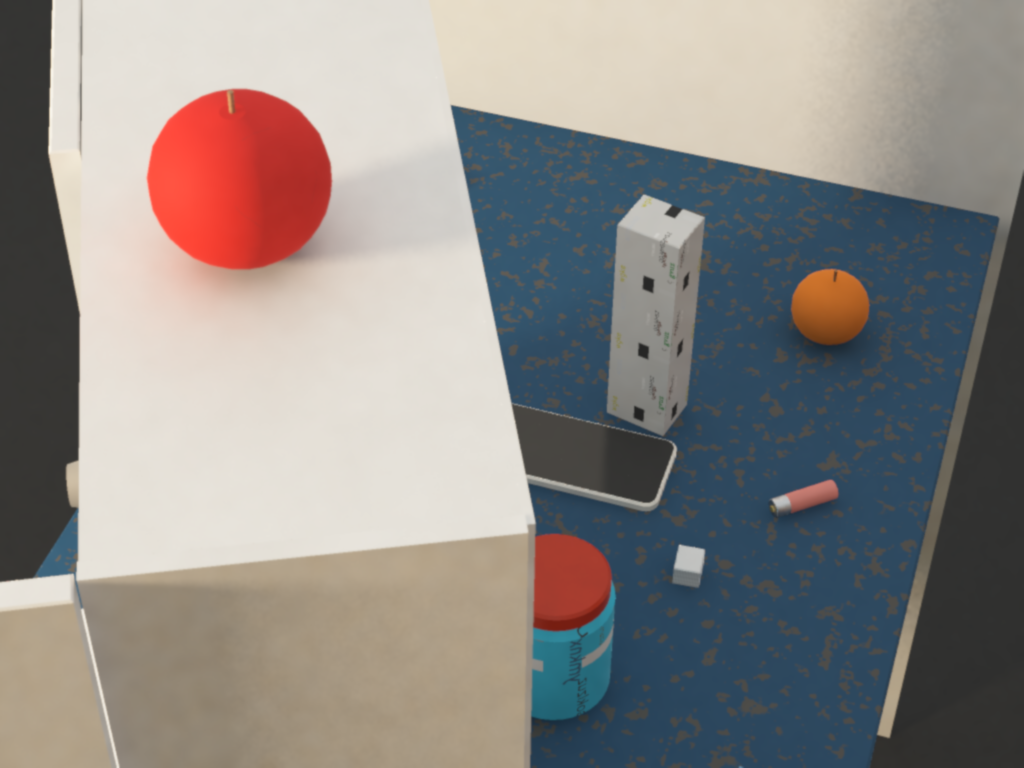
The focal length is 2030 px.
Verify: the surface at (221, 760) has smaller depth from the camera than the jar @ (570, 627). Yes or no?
Yes.
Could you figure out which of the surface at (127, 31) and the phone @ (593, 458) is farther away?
The phone @ (593, 458).
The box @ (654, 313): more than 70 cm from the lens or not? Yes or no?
Yes.
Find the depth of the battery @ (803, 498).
146 cm.
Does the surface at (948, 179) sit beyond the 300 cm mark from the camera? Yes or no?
No.
